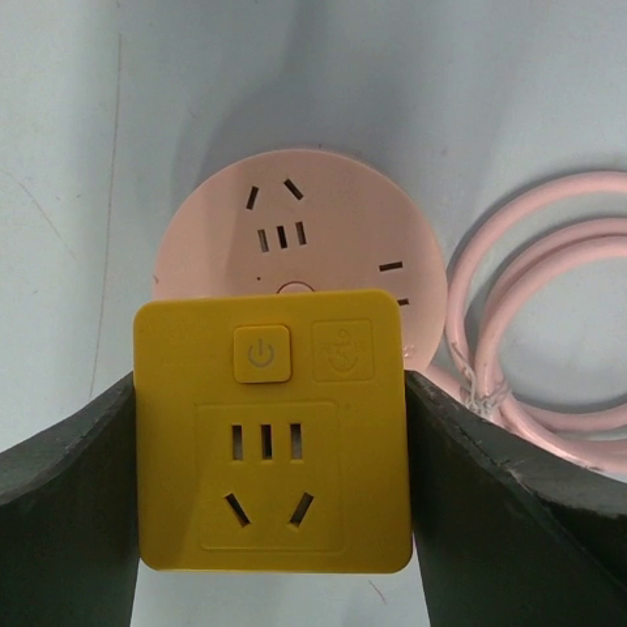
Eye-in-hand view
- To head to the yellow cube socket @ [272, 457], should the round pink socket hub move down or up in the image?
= down
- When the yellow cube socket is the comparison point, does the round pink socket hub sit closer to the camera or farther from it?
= farther
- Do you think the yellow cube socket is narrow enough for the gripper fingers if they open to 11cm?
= yes
